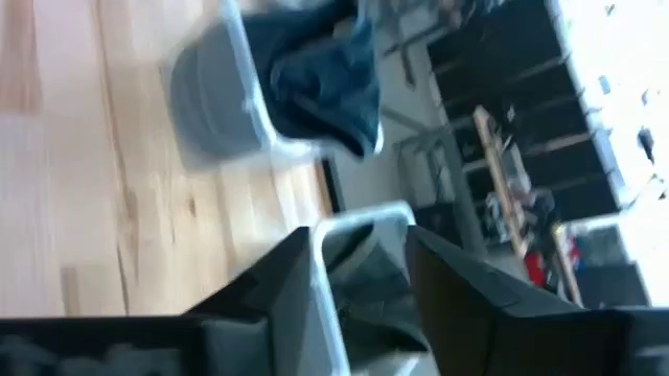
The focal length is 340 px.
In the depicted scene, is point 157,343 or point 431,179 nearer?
point 157,343

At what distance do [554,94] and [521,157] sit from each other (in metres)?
0.724

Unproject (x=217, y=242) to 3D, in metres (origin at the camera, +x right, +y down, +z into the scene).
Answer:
(-0.135, 0.066, 0.400)

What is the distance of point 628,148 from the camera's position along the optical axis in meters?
2.984

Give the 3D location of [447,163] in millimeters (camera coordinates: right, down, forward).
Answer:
(989, -201, 2899)

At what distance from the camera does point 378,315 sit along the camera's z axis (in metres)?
0.407

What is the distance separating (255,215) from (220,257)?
0.269 feet

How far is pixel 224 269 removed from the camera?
0.399m

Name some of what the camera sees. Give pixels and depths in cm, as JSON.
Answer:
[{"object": "bins", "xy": [360, 282], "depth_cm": 46.9}]

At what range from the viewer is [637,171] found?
2956mm

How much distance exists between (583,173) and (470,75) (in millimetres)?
1485

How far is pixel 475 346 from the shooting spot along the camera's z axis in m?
0.067

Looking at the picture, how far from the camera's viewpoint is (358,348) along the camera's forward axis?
0.361 m

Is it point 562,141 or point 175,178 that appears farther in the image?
point 562,141

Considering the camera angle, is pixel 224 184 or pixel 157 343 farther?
pixel 224 184

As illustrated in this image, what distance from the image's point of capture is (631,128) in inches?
116.91

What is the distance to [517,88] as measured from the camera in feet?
11.249

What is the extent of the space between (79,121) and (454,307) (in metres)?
0.365
